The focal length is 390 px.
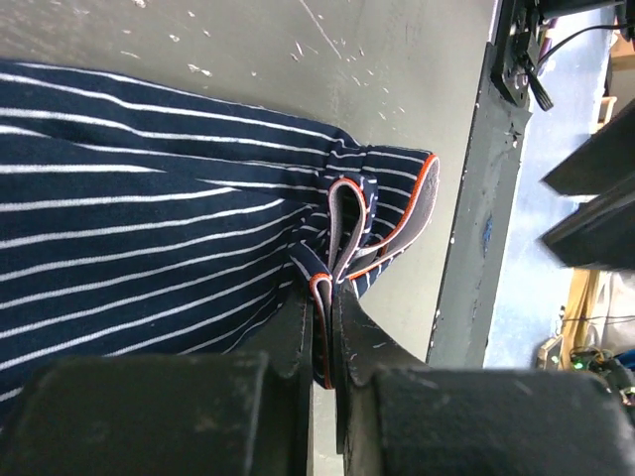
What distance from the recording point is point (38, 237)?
3.30 inches

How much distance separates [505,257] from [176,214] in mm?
339

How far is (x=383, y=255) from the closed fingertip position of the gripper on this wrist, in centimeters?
2.6

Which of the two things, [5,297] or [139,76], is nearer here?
[5,297]

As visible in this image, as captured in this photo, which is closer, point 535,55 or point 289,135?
point 289,135

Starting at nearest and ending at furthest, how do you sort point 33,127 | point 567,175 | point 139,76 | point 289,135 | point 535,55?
1. point 33,127
2. point 139,76
3. point 289,135
4. point 567,175
5. point 535,55

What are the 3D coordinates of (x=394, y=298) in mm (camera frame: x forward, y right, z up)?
(228, 42, -35)

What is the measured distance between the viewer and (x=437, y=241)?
264 millimetres

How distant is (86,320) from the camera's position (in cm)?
9.8

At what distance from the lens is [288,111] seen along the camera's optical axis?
0.477 feet

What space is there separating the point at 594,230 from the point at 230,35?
128 millimetres

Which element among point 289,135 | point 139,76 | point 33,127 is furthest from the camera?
point 289,135

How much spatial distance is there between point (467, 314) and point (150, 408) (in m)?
0.32

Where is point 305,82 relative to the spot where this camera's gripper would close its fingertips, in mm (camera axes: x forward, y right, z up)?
(0, -8, 80)

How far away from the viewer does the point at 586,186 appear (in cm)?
17.8

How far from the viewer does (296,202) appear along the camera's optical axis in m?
0.15

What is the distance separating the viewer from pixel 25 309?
0.09 meters

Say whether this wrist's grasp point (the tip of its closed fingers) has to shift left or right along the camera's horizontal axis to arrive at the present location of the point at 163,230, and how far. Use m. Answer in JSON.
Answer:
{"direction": "left", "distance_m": 0.045}

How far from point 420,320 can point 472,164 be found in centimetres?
12.5

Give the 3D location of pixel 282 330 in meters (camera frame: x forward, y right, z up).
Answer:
(0.093, -0.010, -0.022)

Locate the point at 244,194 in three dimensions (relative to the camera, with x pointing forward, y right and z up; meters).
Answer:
(0.128, -0.026, 0.014)

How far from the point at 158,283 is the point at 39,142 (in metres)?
0.05

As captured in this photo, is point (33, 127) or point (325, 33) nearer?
point (33, 127)

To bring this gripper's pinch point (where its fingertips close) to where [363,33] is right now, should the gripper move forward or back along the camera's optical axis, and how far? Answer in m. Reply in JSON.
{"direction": "forward", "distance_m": 0.024}

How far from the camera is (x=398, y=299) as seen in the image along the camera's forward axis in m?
0.23

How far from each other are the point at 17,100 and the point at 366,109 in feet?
0.45

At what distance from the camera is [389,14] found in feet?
0.61
